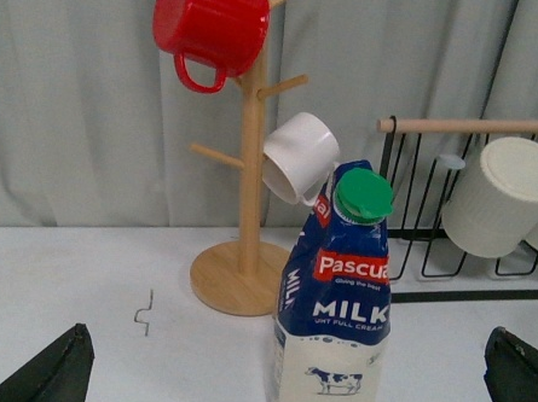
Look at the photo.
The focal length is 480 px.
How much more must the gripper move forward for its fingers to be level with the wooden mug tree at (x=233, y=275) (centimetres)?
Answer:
Something like 35.1 centimetres.
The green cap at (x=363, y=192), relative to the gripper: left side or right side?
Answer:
Right.
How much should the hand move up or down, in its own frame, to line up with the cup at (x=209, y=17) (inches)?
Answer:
The gripper's vertical error to the cup at (x=209, y=17), expressed in its own frame, is 1.1 inches up.
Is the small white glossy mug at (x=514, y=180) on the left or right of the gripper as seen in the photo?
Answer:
Right, judging by the image.
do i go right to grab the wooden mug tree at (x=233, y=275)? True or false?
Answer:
false
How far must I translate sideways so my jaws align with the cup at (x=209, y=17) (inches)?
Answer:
About 1.1 inches to the left, I think.
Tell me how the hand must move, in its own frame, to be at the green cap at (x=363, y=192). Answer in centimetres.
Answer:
Using the gripper's own axes, the move from the fingertips to the green cap at (x=363, y=192) is 6.2 centimetres to the right, 4.6 centimetres down and 16.3 centimetres forward.
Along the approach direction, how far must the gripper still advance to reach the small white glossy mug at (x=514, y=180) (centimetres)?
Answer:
30.6 centimetres or so.
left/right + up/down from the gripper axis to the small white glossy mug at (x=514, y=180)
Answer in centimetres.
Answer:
Go 23.5 centimetres to the right and 10.3 centimetres down.
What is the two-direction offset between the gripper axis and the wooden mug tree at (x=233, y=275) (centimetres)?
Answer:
The in-plane displacement from the gripper axis to the wooden mug tree at (x=233, y=275) amounts to 1.0 centimetres to the left and 23.6 centimetres down.
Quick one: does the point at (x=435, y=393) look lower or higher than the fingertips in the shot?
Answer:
The point at (x=435, y=393) is lower in the shot.
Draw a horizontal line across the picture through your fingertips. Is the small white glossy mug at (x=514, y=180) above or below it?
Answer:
In the picture, the small white glossy mug at (x=514, y=180) is above the fingertips.
